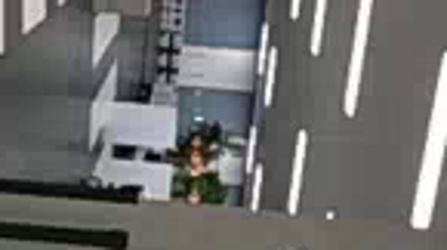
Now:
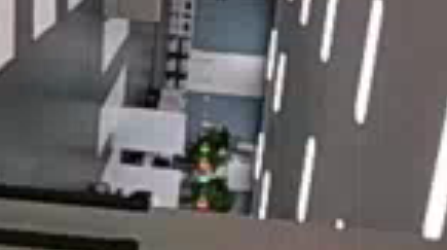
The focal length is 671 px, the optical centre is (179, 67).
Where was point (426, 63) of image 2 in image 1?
[415, 56]
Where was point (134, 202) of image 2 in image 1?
[124, 195]
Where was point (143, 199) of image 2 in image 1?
[133, 192]
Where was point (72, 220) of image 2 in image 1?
[63, 213]
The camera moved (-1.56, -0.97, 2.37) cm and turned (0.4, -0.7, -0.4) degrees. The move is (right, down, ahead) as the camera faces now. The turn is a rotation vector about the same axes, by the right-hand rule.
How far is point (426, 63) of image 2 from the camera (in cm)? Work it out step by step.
Same point in image 1: (415, 56)
Lens distortion: small
Without the rotation = (415, 56) rotated by (-0.4, 0.7, 0.4) degrees = (424, 62)
Parallax in x = 424 - 426 = -2 px, too small to triangulate
Depth by eye: about 487.8 cm
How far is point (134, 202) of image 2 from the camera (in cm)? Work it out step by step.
Same point in image 1: (124, 195)
Lens distortion: small
Without the rotation = (124, 195) rotated by (-0.4, 0.7, 0.4) degrees = (131, 199)
Parallax in x = 131 - 134 = -3 px, too small to triangulate
Depth by eye: about 282.0 cm
